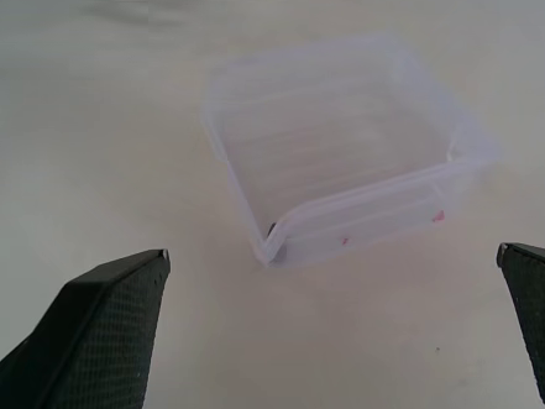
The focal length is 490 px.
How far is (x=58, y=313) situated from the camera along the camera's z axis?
0.070 meters

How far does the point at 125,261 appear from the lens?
0.091 metres

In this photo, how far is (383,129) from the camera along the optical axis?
262 mm

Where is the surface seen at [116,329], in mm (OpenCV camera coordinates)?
(-24, 19, 76)

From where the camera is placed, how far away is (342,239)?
20.2cm

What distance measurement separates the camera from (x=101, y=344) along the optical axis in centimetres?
7.0

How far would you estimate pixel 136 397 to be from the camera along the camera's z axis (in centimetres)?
8.3

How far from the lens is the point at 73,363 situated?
0.062m

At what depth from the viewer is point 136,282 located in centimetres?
8.6

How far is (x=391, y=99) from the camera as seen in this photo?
0.278 meters
